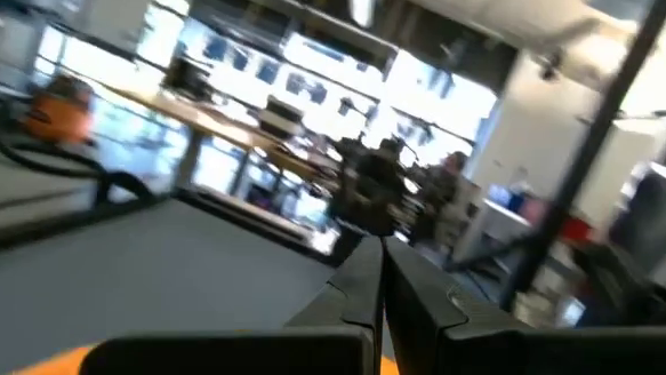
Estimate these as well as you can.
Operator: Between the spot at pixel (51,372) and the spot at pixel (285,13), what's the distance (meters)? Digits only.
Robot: 4.26
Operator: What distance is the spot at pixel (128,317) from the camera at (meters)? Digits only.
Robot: 0.41
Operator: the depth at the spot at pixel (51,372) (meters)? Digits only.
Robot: 0.30
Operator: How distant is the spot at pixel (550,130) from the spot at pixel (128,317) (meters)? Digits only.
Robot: 3.96
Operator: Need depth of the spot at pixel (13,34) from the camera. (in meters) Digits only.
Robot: 3.40
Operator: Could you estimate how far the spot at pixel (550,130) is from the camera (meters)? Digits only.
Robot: 3.52
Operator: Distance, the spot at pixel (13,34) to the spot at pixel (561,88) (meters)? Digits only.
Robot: 5.12
